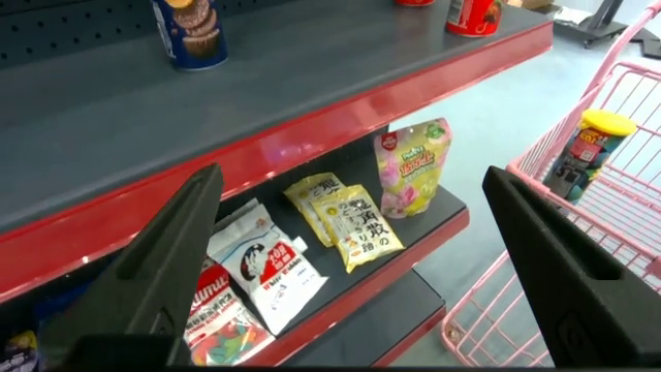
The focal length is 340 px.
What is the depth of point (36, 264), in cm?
23.2
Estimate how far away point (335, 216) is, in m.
0.716
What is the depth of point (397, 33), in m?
0.432
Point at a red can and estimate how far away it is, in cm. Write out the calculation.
Pixel: (473, 14)
Edges: (447, 18), (499, 18)
Apparent size = 499 - 447 = 52 px
True size: about 6.2 cm
Depth = focal length * true size / apparent size = 340 * 6.2 / 52 = 40.5 cm
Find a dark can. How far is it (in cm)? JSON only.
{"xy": [187, 17], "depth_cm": 33.8}
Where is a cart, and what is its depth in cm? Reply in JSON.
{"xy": [490, 331], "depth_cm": 99.6}
